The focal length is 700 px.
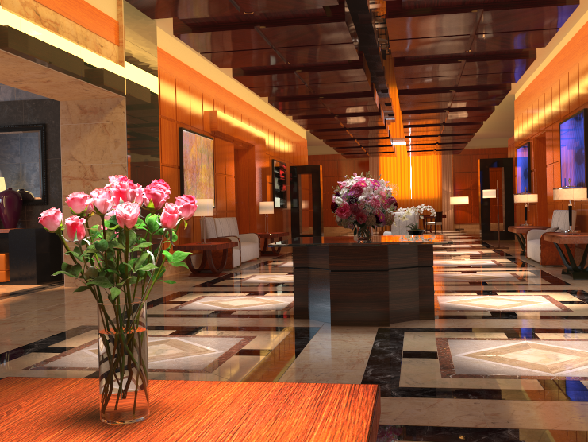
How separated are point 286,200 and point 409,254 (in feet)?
52.9

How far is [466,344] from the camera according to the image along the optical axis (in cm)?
531

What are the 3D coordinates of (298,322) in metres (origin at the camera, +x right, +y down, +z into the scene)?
(0.04, 0.94, 6.55)

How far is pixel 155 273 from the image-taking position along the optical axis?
177 centimetres

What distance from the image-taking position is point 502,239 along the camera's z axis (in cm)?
2156

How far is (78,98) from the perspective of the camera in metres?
10.1

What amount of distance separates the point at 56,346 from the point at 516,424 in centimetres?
371

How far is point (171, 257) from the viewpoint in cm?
172

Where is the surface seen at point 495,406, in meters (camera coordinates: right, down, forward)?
(1.04, 0.96, 3.65)

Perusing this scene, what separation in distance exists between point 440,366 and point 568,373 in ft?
2.53

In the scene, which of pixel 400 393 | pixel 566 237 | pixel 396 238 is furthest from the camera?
pixel 566 237

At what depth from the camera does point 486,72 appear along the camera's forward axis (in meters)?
11.9

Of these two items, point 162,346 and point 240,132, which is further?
point 240,132

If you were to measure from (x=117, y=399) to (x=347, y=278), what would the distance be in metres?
4.68

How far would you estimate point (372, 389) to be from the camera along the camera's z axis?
6.41 ft

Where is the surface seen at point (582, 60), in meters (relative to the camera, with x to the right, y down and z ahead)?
(4.78, -2.66, 11.71)

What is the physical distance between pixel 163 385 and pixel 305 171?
2063 cm

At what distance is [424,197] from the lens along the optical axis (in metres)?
33.2

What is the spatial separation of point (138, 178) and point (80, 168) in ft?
2.78

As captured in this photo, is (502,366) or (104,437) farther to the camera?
(502,366)

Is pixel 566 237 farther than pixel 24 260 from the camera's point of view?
No

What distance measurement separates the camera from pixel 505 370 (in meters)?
4.46

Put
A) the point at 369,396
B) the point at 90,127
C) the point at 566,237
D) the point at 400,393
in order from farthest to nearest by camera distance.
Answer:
the point at 90,127 > the point at 566,237 > the point at 400,393 > the point at 369,396
